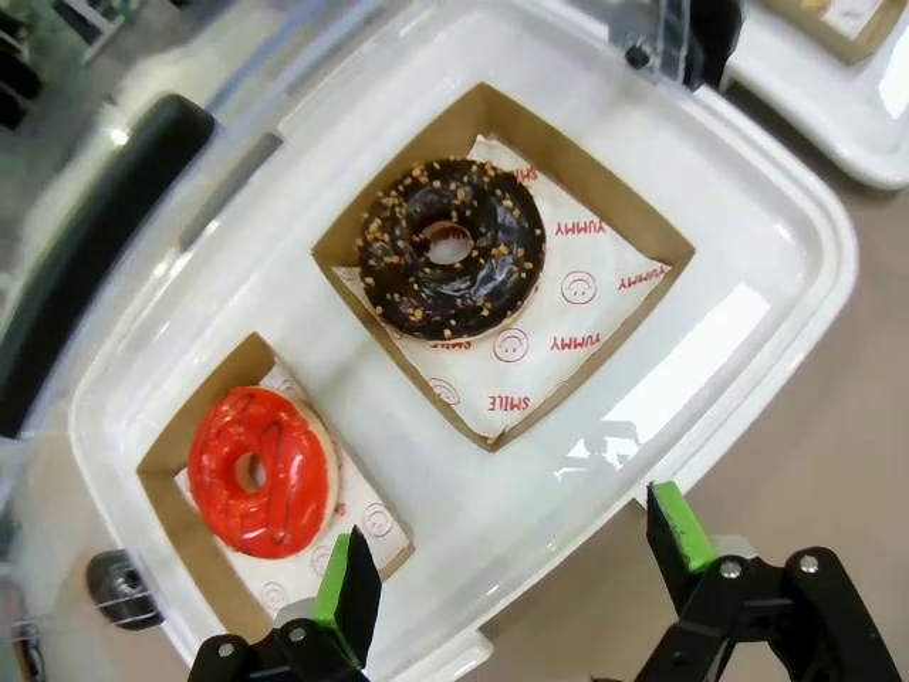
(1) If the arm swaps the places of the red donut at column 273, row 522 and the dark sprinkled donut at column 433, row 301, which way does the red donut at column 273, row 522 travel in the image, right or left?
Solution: right
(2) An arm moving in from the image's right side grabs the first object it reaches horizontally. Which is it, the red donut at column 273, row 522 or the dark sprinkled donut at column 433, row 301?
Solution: the dark sprinkled donut
